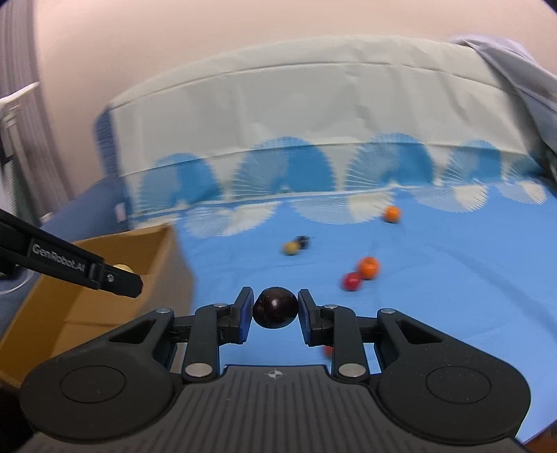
**Question:** Which is at a greater distance from the camera, the point at (178, 227) or the point at (394, 263)?
**Answer:** the point at (178, 227)

**Question:** Taking depth into account, what's the distance between the point at (178, 227) and the point at (394, 263)?
**Answer:** 54.5 centimeters

**Question:** So is the point at (222, 17) further from the camera than 100 centimeters, would you say? True or false?
**Answer:** false

**Question:** Could you check which is nearer to the camera, the point at (135, 404) or the point at (77, 96)?
**Answer:** the point at (135, 404)

**Question:** Estimate depth: the point at (290, 31).
**Answer:** 59.9 centimeters

**Question:** Tell me the distance between the camera and the point at (201, 47).
**Answer:** 63.7 centimeters

**Question:** how far the point at (201, 47) from the point at (222, 17)
**Answer:** 12.1 centimeters

**Question:** Work out how far the point at (290, 31) is from the point at (77, 96).
**Answer:** 86.2 centimeters

